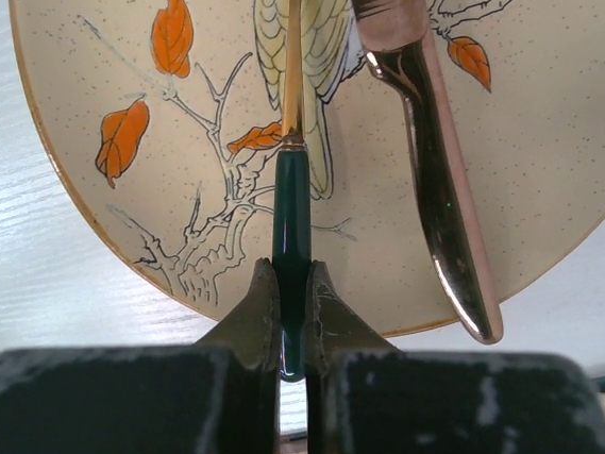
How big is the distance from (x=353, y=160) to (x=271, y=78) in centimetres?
4.1

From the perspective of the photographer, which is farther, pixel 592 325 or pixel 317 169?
pixel 592 325

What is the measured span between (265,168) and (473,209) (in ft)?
0.245

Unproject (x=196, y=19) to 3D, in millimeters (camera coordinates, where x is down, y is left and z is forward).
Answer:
(-69, 35, 136)

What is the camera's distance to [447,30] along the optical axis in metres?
0.135

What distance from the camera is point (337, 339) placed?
8.1 centimetres

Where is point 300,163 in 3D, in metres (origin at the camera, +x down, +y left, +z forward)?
(-0.021, 0.001, 0.136)

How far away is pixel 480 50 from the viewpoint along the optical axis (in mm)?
136

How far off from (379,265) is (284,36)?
8.9cm

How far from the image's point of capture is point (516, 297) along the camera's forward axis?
0.588 ft

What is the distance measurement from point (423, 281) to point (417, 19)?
3.49 inches

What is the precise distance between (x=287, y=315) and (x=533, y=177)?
0.097 m

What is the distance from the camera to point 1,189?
0.171 meters

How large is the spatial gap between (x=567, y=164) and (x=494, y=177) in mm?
23

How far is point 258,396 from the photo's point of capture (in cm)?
6.5

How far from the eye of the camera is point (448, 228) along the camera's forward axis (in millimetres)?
138

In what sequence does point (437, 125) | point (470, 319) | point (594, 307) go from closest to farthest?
point (437, 125), point (470, 319), point (594, 307)

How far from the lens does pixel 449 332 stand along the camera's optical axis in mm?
186

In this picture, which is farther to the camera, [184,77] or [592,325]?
[592,325]

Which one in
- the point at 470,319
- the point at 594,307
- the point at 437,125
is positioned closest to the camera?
the point at 437,125

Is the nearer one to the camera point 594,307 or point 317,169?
point 317,169

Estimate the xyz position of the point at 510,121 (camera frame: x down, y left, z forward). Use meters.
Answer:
(-0.036, -0.072, 0.141)

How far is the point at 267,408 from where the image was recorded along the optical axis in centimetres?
7.5
